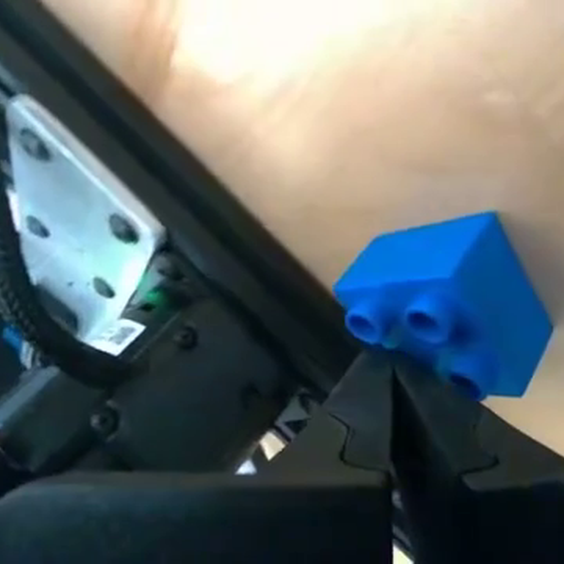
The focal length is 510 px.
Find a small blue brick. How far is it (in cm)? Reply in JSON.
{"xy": [448, 306], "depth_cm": 8.2}
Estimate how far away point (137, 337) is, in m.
0.12
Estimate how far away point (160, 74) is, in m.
0.11
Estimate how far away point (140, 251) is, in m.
0.13
